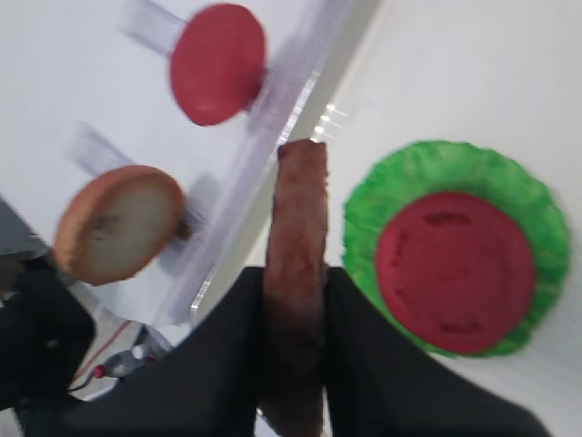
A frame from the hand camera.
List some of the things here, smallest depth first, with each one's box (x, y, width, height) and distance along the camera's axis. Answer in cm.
- red round slice: [376, 192, 160, 162]; 23.8 cm
- green lettuce leaf: [343, 141, 228, 215]; 25.4 cm
- white tray: [314, 0, 268, 437]; 25.6 cm
- red round slice: [170, 4, 96, 122]; 27.6 cm
- bread bun: [54, 166, 131, 120]; 29.8 cm
- white tray: [0, 0, 350, 326]; 40.5 cm

